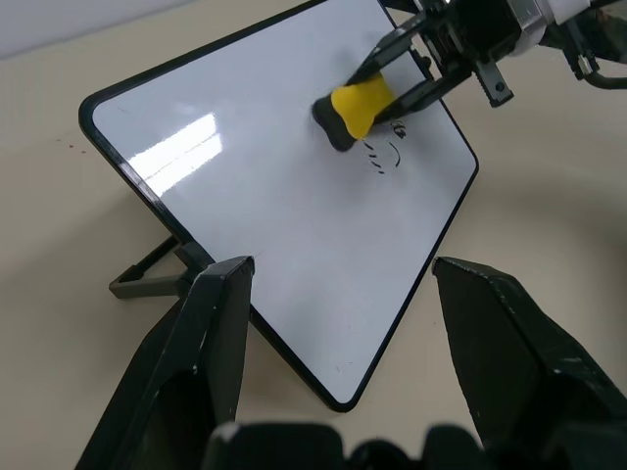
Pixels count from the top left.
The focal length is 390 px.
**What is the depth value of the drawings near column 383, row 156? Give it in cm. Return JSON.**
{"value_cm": 27}

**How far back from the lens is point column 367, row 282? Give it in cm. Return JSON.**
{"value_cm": 23}

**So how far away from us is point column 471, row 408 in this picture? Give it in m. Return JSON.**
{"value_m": 0.08}

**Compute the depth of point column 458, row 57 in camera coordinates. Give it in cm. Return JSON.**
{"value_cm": 24}

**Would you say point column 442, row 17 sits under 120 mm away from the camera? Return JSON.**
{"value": false}

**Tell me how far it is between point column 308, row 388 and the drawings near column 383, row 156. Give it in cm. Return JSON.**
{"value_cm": 16}

